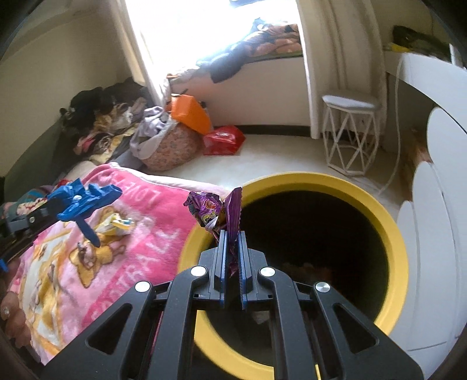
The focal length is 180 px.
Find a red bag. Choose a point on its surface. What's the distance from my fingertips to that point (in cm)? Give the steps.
Where the fingertips would meet: pixel (233, 241), depth ≈ 12.9 cm
Red bag: pixel (226, 140), depth ≈ 142.5 cm
Forward = object depth − fingertip depth = 142.5 − 12.9 = 129.6 cm
Right of the fingertips ≈ -5.0 cm
Down from the fingertips ≈ -45.7 cm
Distance = √(forward² + right² + down²) = √(129.6² + (-5.0)² + (-45.7)²) = 137.5 cm
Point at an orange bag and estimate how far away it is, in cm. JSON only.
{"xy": [187, 111], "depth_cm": 135.4}
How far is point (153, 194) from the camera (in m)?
0.379
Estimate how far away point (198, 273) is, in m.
0.075
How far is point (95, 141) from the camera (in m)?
1.321
